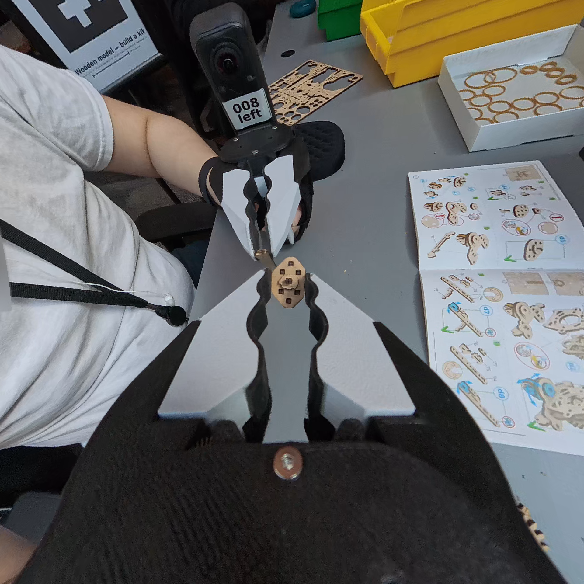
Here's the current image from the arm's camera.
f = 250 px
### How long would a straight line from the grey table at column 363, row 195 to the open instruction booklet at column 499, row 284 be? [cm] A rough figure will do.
About 19 centimetres.

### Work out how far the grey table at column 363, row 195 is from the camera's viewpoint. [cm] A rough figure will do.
About 33 centimetres.

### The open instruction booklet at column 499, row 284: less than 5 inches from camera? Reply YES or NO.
NO.

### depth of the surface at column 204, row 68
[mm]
About 192 millimetres.

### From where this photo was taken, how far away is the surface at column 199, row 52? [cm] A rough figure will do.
About 18 centimetres.

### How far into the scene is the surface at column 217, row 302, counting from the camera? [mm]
About 303 millimetres.

